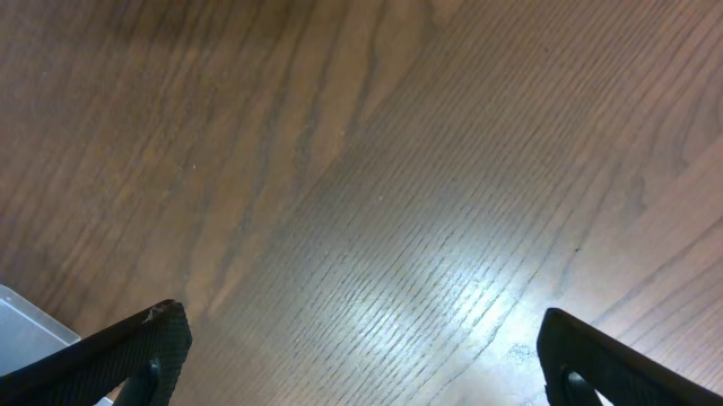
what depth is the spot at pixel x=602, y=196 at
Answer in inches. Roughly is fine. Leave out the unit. 9
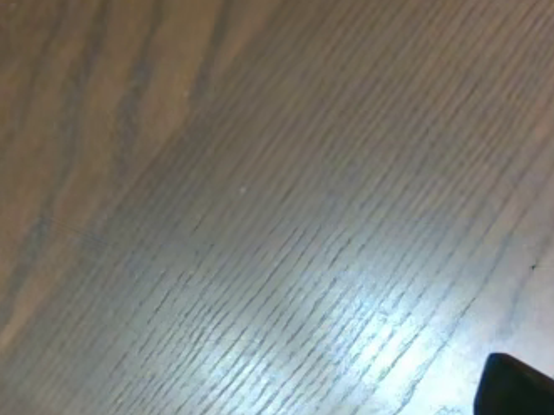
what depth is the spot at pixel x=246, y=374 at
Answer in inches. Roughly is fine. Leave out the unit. 10
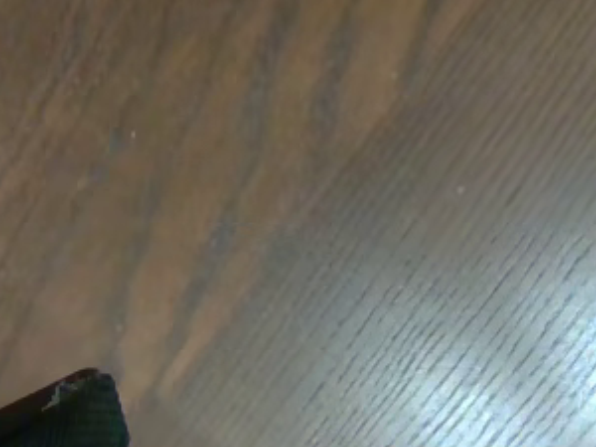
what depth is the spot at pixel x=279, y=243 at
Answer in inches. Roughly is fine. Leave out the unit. 9
